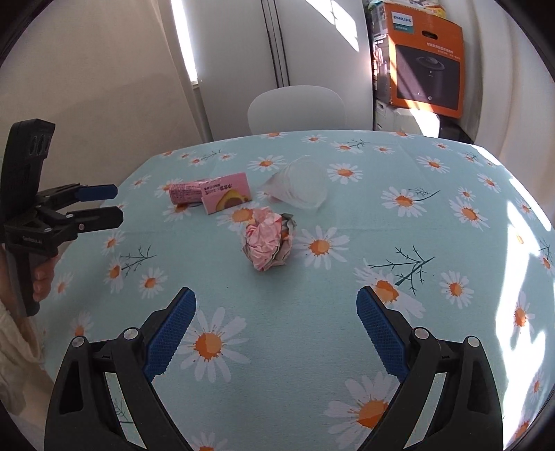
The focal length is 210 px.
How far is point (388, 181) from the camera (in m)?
0.264
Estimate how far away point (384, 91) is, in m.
0.755
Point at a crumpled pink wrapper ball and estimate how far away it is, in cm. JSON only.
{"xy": [267, 243], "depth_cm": 16.1}
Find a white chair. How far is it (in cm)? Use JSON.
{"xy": [297, 108], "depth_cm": 73.6}
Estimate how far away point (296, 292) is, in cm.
17.0
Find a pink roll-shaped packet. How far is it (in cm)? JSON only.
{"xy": [184, 191], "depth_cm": 27.5}
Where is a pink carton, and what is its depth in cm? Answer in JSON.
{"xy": [226, 198], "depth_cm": 26.3}
